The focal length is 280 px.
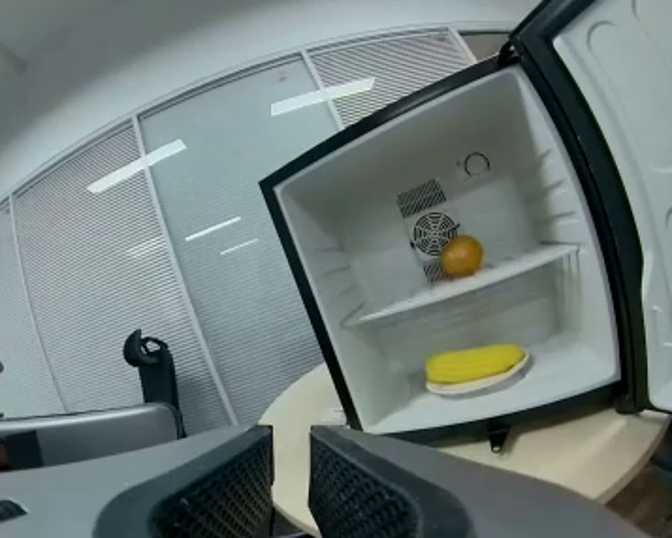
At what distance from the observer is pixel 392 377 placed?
0.532 metres

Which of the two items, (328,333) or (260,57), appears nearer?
(328,333)

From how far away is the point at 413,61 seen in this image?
1.505 m

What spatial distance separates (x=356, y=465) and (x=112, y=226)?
1.718 meters

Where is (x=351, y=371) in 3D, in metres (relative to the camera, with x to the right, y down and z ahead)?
(0.025, 0.153, 0.413)

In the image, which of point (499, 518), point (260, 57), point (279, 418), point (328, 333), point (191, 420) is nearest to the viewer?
point (499, 518)

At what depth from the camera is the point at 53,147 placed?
1.230 meters

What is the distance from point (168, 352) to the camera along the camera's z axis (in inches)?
38.48

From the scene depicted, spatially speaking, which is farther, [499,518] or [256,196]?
[256,196]

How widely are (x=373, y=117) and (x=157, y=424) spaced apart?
1.273ft

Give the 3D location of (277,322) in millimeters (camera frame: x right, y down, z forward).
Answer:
(-278, 258, 1326)

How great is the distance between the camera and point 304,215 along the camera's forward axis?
454 mm

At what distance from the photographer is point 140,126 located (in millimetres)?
1317

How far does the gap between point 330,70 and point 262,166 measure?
0.698 meters

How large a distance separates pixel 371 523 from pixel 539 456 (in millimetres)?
351

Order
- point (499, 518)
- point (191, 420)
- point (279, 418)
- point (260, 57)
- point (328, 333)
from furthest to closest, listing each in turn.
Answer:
point (260, 57) → point (191, 420) → point (279, 418) → point (328, 333) → point (499, 518)

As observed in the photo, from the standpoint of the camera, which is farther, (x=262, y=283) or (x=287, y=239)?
(x=262, y=283)

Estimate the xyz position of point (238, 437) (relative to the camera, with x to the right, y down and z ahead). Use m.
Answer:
(-0.032, 0.058, 0.084)

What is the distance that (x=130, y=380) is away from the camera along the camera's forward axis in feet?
3.947

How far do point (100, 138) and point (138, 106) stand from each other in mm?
297

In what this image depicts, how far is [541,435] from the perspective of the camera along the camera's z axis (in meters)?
0.304

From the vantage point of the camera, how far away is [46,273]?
3.866 feet

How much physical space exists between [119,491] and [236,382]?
4.626ft
